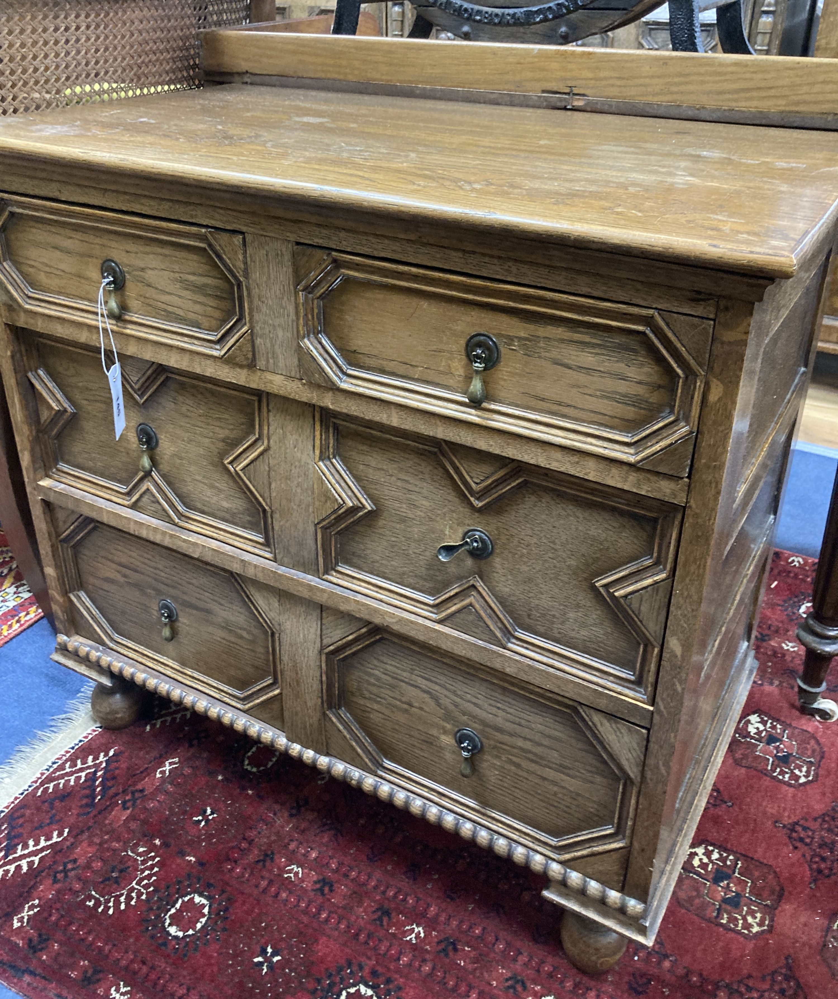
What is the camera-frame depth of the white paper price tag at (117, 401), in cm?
98.8
